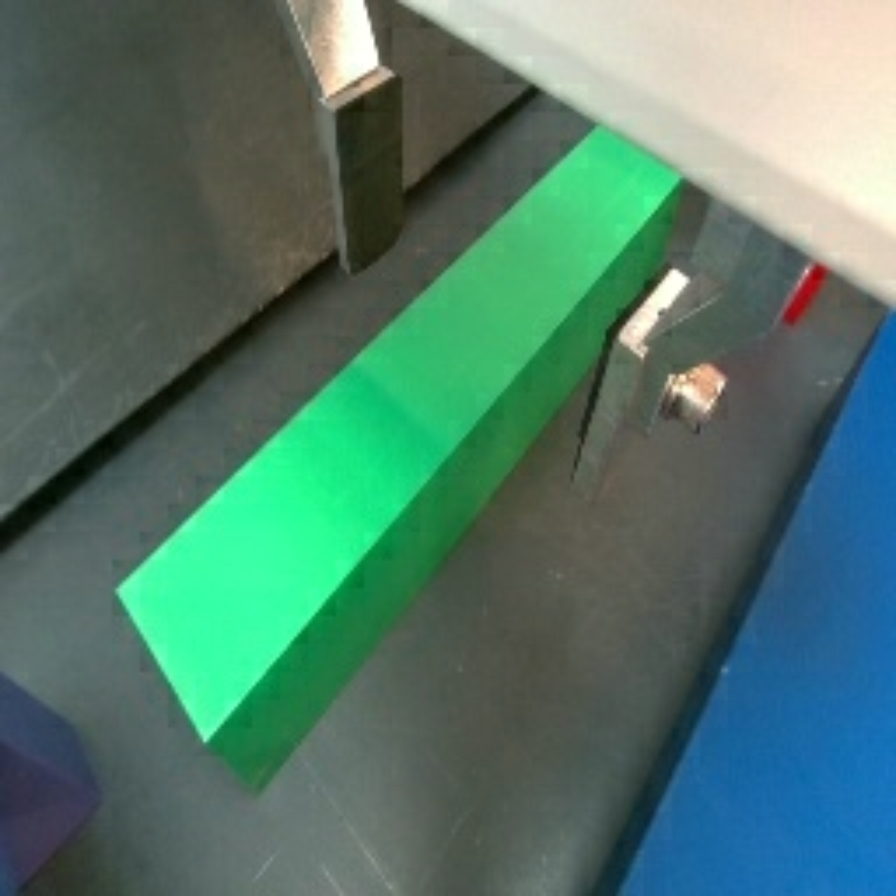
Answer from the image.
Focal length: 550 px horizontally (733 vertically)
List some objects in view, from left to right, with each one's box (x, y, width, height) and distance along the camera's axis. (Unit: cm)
purple block: [0, 676, 98, 220], 11.9 cm
green rectangular block: [119, 130, 560, 658], 12.5 cm
blue block: [623, 318, 273, 578], 10.2 cm
red object: [784, 262, 46, 64], 20.3 cm

